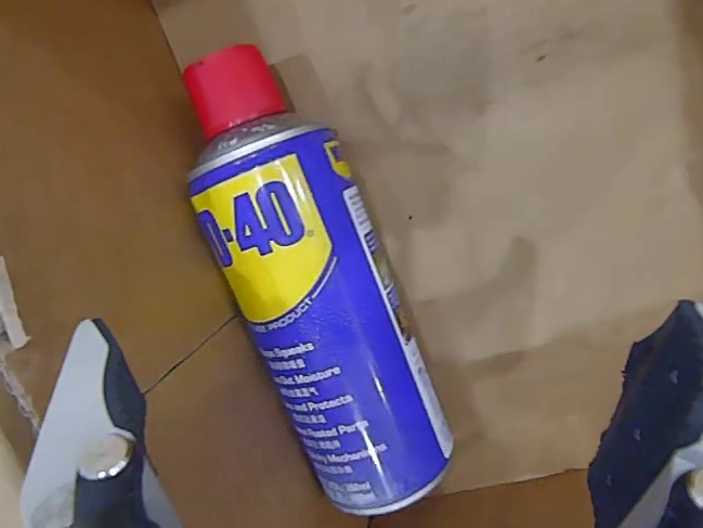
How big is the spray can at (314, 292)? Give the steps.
Actual size ≈ 19.1 cm
Endpoints: (215, 53), (404, 506)
Size in pixels = √((404 − 215)² + (506 − 53)²) = 491 px
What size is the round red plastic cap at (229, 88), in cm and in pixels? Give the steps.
Actual size ≈ 3.1 cm
Endpoints: (193, 102), (271, 73)
Size in pixels = √((271 − 193)² + (102 − 73)²) = 83 px
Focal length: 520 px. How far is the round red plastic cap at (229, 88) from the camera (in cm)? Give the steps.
Depth = focal length × actual size ÷ size in pixels = 520 × 3.1 ÷ 83 = 19.4 cm
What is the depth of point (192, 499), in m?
0.160
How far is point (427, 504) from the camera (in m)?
0.278
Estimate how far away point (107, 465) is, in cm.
7.9
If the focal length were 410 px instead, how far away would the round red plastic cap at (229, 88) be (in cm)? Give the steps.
Depth = focal length × actual size ÷ size in pixels = 410 × 3.1 ÷ 83 = 15.3 cm
